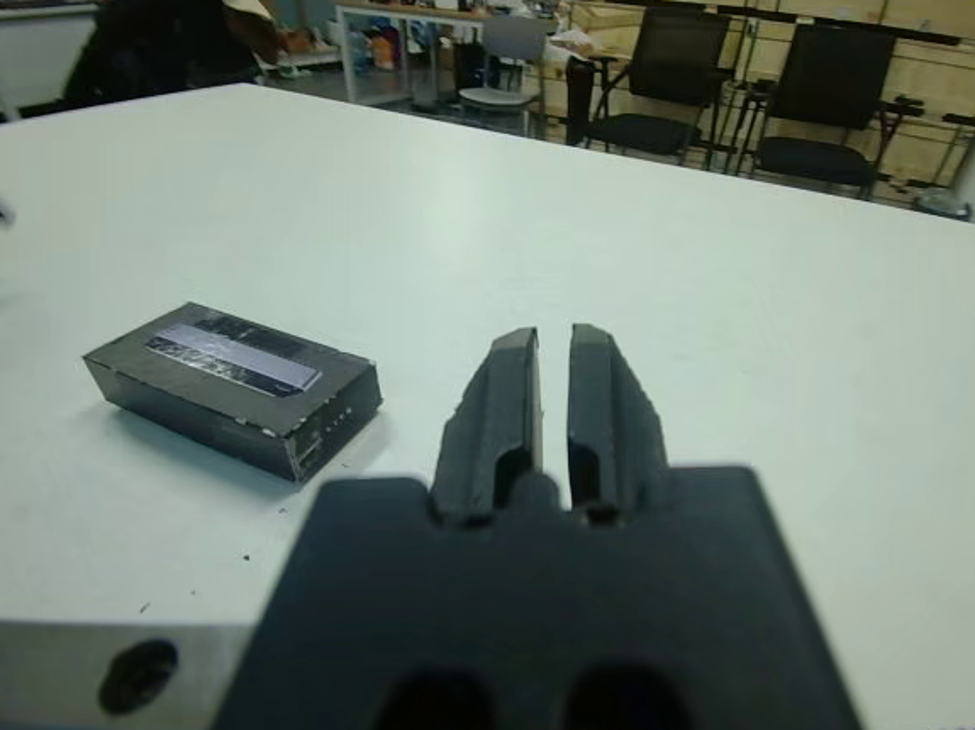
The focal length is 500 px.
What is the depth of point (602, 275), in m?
0.372
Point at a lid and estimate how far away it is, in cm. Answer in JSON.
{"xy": [229, 351], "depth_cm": 23.0}
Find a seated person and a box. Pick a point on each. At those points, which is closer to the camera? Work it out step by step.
Seated person: at (163, 19), depth ≈ 175.7 cm
Box: at (246, 417), depth ≈ 19.8 cm
Depths: 19.8 < 175.7
Answer: box
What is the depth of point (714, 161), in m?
2.524
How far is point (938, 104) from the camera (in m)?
2.140
